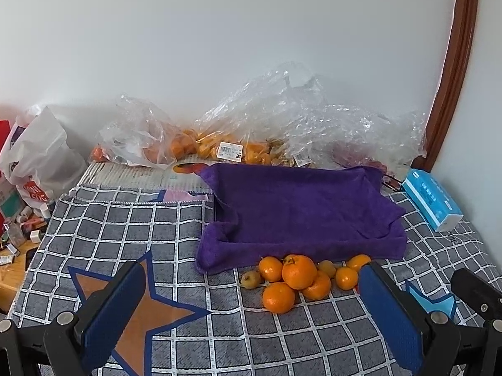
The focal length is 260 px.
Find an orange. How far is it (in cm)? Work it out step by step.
Position in the image: (299, 269)
Edges: (282, 269), (316, 275)
Apparent size = √((316 - 282)² + (275 - 269)²) = 35 px
Real size ≈ 4.2 cm
Depth = focal length · real size / apparent size = 260 · 4.2 / 35 = 31.2 cm
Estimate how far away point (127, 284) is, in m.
0.087
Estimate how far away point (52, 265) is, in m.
0.266
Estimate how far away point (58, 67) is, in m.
0.453
